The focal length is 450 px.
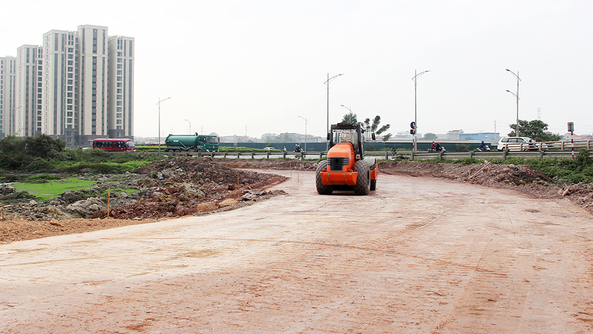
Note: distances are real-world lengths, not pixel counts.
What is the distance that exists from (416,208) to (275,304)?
11.0m

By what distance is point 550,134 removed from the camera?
6954cm

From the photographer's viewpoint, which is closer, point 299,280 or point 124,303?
point 124,303

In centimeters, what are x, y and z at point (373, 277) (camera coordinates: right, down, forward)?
(120, 172, 704)

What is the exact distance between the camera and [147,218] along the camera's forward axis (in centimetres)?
1570

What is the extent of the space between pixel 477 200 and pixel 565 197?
4.07 meters

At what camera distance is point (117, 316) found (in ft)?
17.2

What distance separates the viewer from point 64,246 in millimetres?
9409

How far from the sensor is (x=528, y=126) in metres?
68.0

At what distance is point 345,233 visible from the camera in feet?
36.1

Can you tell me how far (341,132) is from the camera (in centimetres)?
2028

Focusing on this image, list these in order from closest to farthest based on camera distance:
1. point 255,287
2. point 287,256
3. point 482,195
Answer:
point 255,287 → point 287,256 → point 482,195

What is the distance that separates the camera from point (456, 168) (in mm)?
31662

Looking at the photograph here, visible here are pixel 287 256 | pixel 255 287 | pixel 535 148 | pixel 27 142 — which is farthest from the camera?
pixel 27 142

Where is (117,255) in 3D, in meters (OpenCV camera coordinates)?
(-3.38, 1.67, 8.52)

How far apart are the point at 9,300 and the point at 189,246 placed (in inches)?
152

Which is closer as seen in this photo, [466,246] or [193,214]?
[466,246]

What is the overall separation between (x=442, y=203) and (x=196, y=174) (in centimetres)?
2193

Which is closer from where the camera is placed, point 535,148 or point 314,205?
point 314,205

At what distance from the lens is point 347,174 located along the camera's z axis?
1883 centimetres

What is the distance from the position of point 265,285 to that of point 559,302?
394cm

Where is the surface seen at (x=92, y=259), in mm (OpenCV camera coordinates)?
(-3702, 1671, 8204)

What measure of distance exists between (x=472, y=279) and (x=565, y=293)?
1.22m
